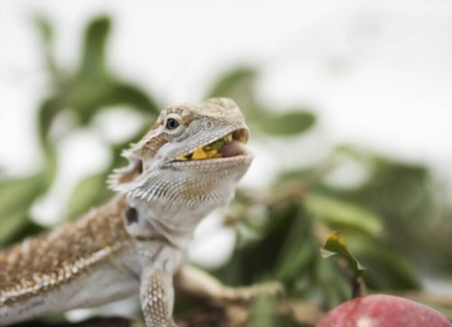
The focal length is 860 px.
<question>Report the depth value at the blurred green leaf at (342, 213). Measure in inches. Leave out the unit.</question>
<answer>14.2</answer>
